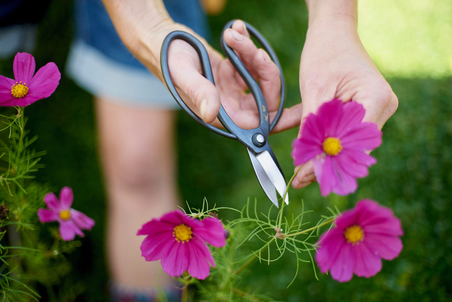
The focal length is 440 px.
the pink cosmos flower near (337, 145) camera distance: 36.6 centimeters.
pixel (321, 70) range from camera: 45.7 centimeters.
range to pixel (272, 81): 53.1 centimeters.
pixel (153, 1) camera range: 50.4 centimeters.
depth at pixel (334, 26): 47.2 centimeters.
